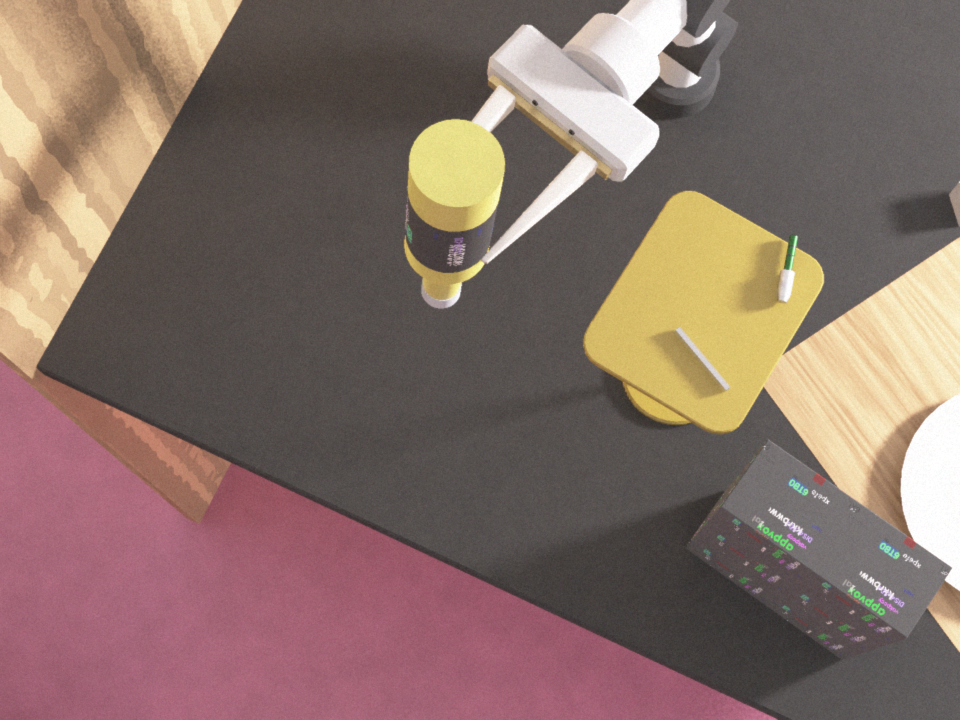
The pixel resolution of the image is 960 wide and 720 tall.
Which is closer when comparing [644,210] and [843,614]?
[843,614]

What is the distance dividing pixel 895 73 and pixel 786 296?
1.231 feet

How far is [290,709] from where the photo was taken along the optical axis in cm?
205.4

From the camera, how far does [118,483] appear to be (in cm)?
213.6

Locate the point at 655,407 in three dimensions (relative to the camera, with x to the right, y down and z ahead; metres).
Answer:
(0.151, 0.041, 1.320)

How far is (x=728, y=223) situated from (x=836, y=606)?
29.7 cm

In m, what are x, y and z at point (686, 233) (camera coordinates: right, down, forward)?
(0.157, -0.096, 1.168)

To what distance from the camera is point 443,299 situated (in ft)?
3.797

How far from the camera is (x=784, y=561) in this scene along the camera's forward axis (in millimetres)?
1113

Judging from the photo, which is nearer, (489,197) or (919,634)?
(489,197)

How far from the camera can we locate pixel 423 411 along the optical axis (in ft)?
4.358

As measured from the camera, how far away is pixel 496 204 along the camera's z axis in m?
0.992

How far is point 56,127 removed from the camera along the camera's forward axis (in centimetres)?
117.9

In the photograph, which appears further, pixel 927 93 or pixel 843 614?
pixel 927 93

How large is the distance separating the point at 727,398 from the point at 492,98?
28.0 cm

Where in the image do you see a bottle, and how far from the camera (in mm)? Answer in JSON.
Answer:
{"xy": [451, 205], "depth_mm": 950}

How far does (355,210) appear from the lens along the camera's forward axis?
1377 millimetres

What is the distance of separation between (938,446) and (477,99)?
512mm
